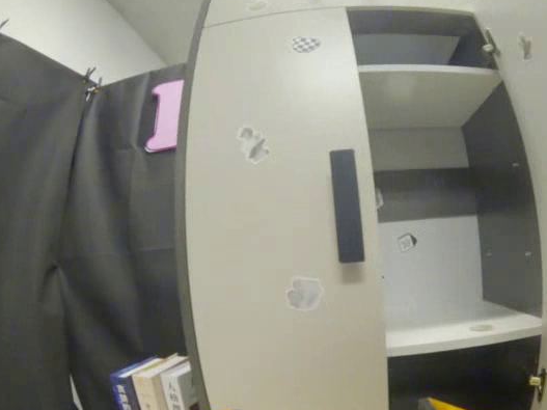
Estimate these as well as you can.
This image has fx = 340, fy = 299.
point (x=226, y=203) depth from viewpoint: 47.3 cm.
point (x=321, y=22) depth from viewpoint: 51.5 cm.
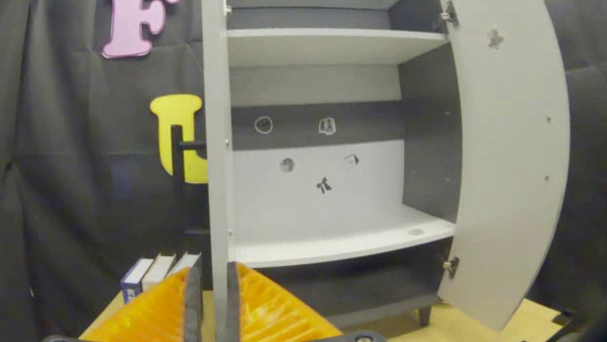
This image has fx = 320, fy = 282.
the shelves at (x=329, y=43) depth from viewpoint: 61.7 cm.
point (x=114, y=150) depth from viewpoint: 93.0 cm.
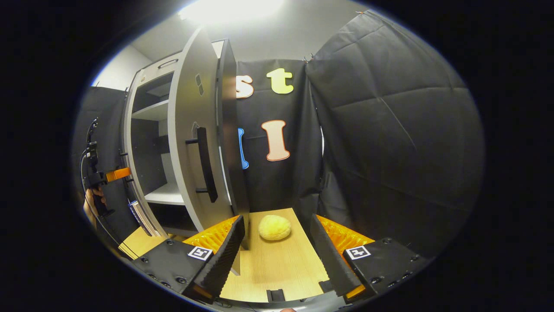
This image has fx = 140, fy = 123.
the yellow bun at (x=275, y=228) depth from viewpoint: 55.0 cm.
point (x=239, y=147) depth from viewpoint: 65.1 cm.
